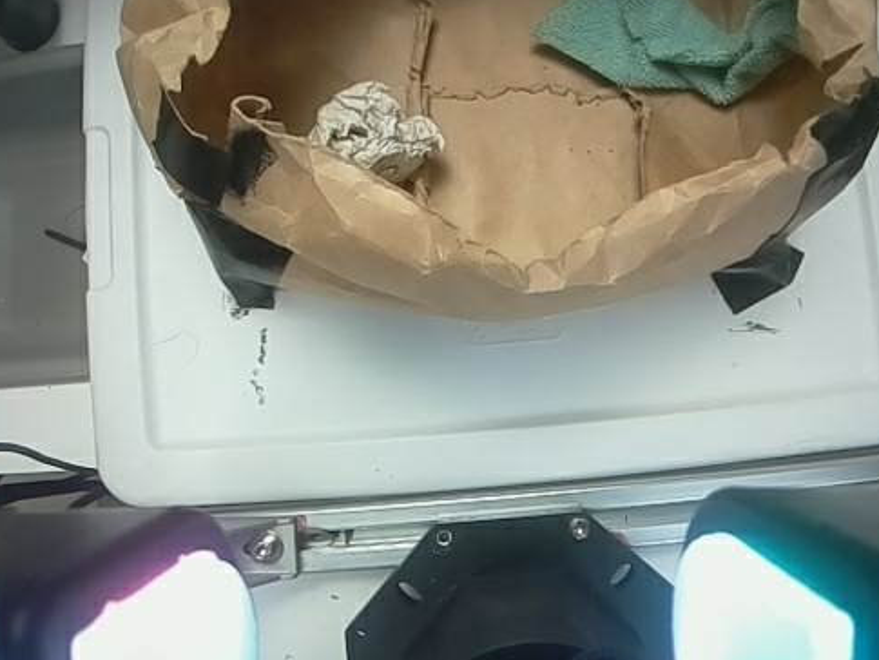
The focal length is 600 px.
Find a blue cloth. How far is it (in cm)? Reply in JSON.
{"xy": [662, 28], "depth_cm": 26.7}
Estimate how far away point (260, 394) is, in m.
0.284
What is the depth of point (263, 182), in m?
0.165
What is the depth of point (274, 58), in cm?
29.1
